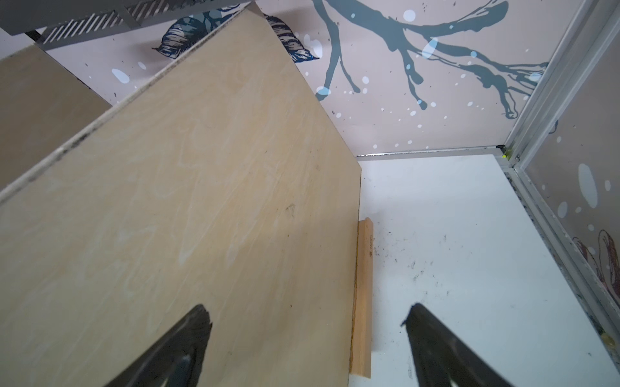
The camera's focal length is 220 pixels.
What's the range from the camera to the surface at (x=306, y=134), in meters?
0.289 m.
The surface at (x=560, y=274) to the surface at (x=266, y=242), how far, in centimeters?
41.2 cm.
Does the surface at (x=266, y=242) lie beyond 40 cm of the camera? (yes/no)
No.
